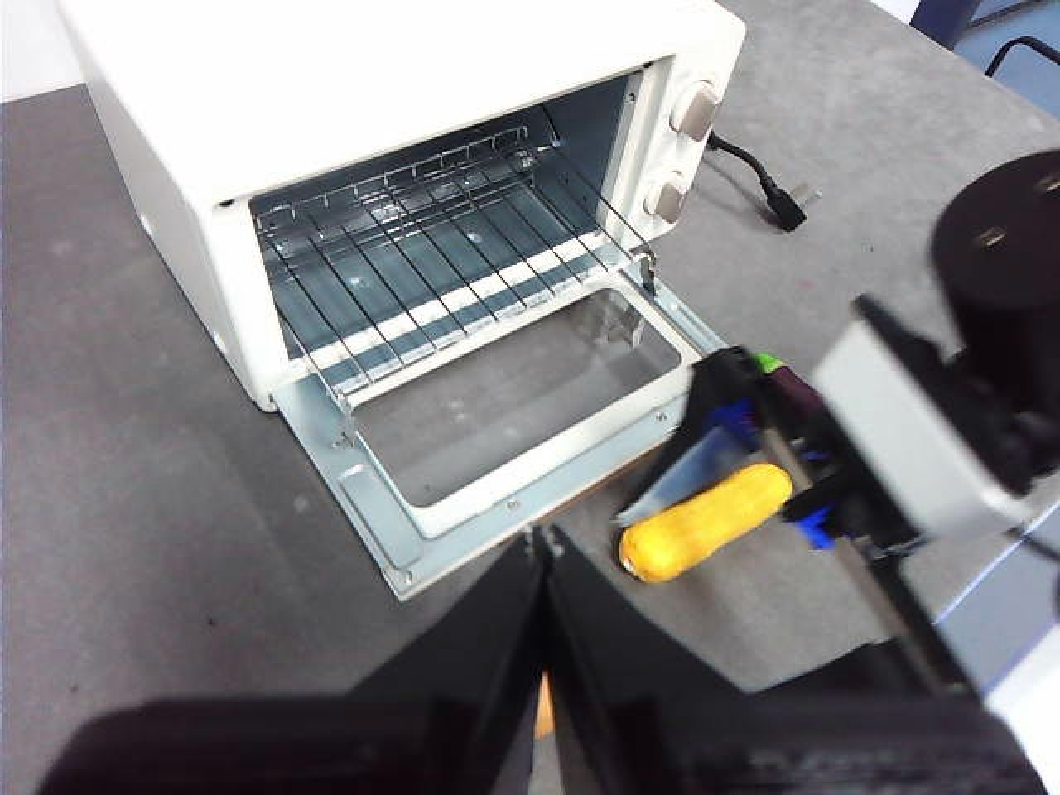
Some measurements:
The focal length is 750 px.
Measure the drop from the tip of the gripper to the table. Approx. 0.328 m
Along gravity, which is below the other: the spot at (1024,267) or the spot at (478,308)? The spot at (478,308)
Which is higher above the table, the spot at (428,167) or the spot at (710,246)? The spot at (428,167)
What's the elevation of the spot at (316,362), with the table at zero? Approx. 0.048 m
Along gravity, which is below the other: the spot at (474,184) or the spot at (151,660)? The spot at (151,660)
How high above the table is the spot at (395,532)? Approx. 0.043 m
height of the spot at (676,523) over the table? Approx. 0.036 m
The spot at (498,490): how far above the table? Approx. 0.040 m
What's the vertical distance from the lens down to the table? Approx. 0.445 m
